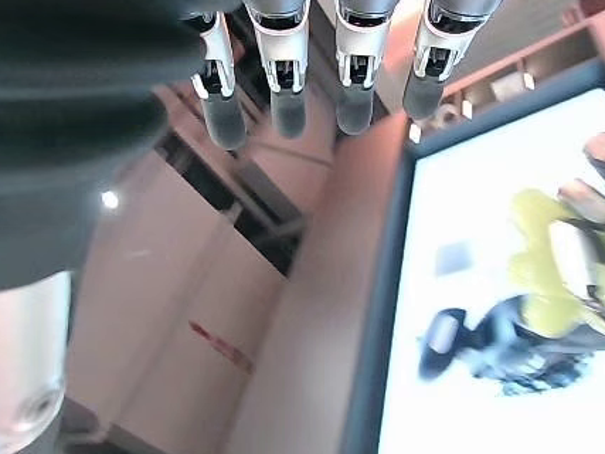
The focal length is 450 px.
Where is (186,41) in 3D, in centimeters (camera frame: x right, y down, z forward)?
(-1.6, -2.5, 6.3)

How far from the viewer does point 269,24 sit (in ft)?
0.48

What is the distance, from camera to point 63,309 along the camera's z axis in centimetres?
8.1

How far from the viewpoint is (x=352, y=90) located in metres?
0.18

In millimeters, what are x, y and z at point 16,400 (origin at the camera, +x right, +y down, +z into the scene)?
(-44, 27, 72)

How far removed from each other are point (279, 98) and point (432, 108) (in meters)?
0.07

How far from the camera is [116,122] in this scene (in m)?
0.06

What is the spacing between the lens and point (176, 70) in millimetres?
63

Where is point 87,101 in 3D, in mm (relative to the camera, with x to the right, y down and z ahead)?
(-25, -15, 55)

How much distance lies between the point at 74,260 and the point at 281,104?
147 millimetres

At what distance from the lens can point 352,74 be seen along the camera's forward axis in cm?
16.8

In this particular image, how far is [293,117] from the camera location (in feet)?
0.68

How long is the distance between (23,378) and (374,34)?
129mm

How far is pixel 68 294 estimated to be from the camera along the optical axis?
0.08 meters

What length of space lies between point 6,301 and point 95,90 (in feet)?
0.10

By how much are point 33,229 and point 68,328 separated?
0.04 meters

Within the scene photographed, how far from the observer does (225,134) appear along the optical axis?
7.93 inches

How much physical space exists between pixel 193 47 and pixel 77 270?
1.66 inches
